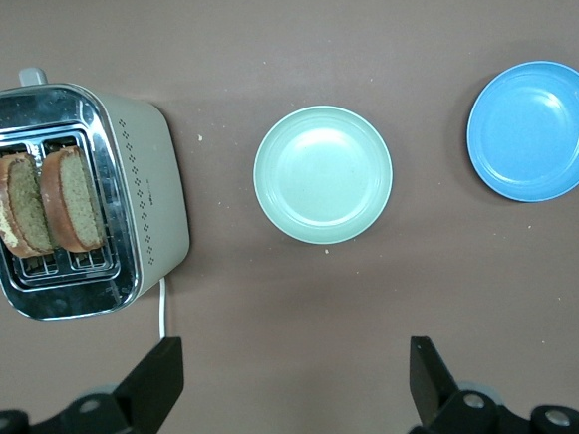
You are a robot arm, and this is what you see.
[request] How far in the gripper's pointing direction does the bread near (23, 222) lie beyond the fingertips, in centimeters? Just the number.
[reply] 20.6
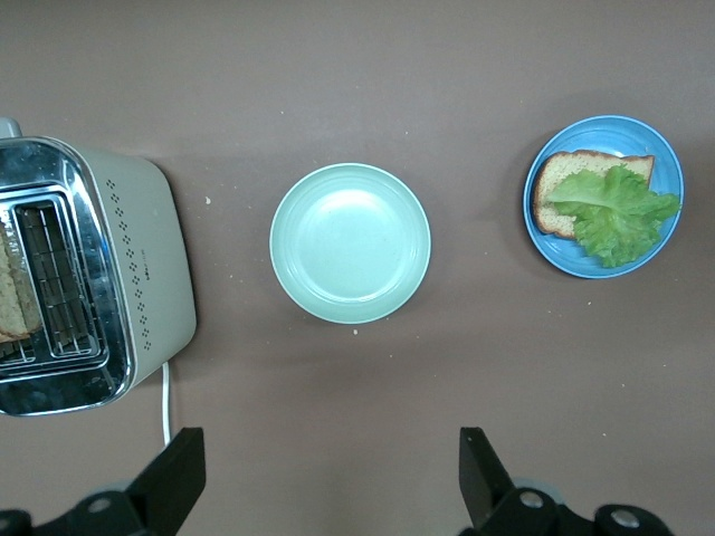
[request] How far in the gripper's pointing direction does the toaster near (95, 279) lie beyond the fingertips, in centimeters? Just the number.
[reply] 21.7
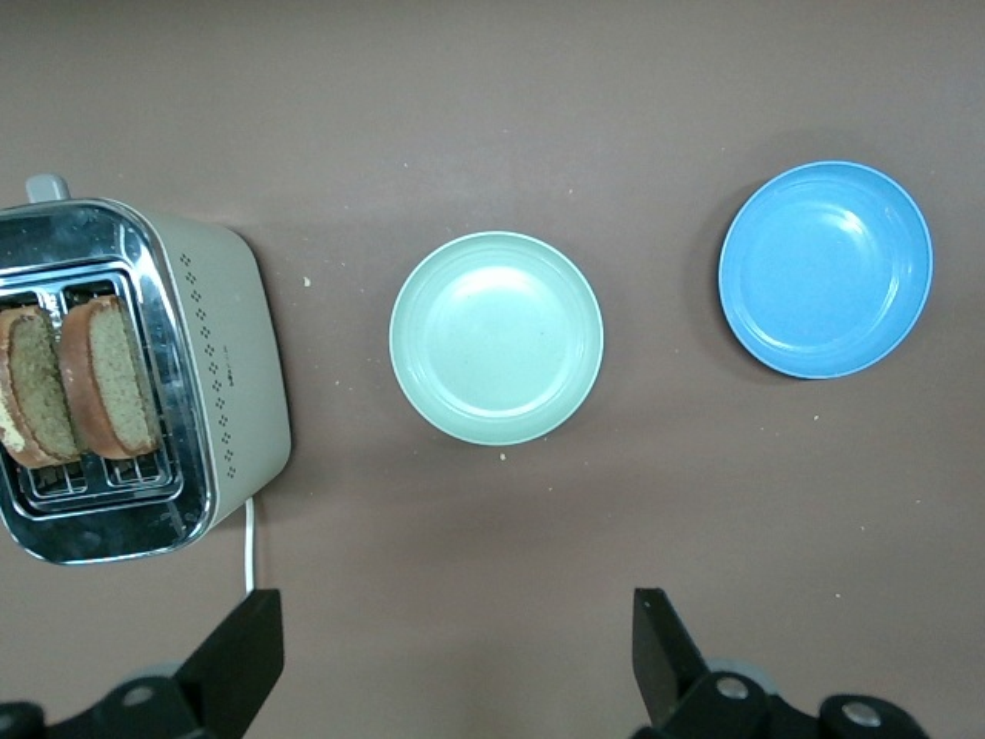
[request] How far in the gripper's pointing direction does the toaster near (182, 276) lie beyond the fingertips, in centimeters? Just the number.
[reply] 25.9
